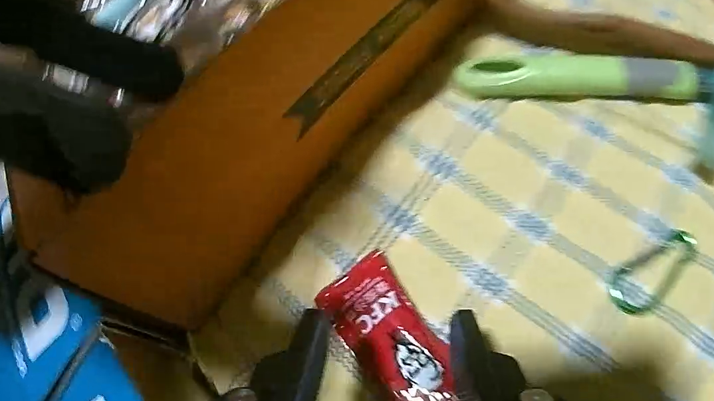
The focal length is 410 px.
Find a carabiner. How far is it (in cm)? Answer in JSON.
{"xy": [619, 279], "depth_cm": 14.0}
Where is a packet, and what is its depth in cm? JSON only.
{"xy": [367, 305], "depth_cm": 15.6}
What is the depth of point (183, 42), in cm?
15.2
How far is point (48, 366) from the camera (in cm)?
11.9
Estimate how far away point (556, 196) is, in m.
0.161
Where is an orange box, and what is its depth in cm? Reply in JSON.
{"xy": [213, 174], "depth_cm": 13.2}
